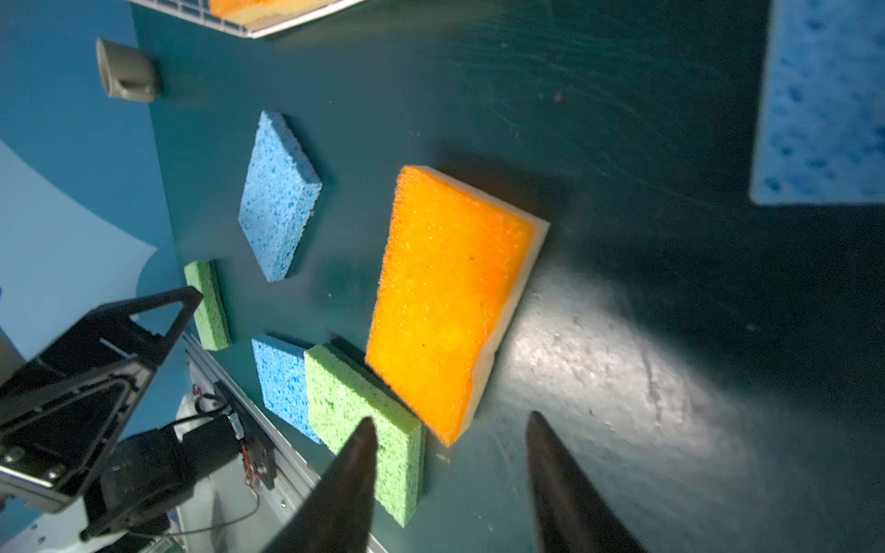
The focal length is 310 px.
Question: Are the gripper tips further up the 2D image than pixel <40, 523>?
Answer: yes

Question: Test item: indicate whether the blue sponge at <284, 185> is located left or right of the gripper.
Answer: left

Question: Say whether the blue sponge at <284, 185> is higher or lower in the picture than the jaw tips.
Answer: higher

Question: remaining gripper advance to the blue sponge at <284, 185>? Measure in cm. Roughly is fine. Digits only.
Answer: 17

